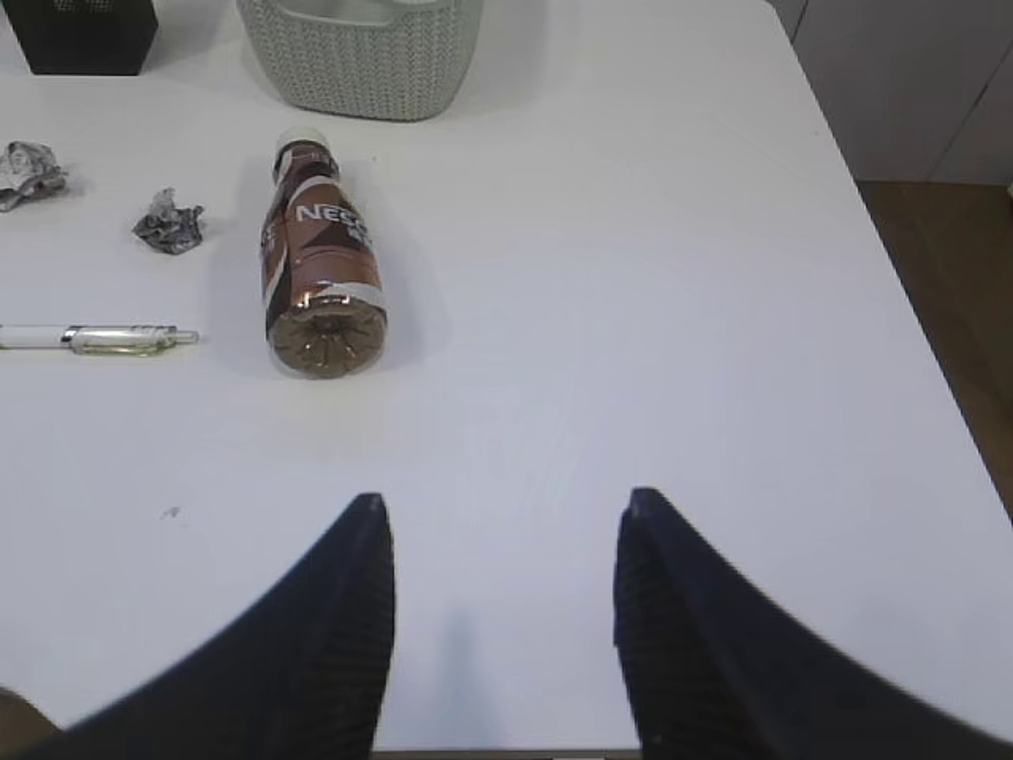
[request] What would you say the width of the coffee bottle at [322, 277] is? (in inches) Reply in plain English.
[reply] The estimated width of the coffee bottle at [322, 277] is 2 in.
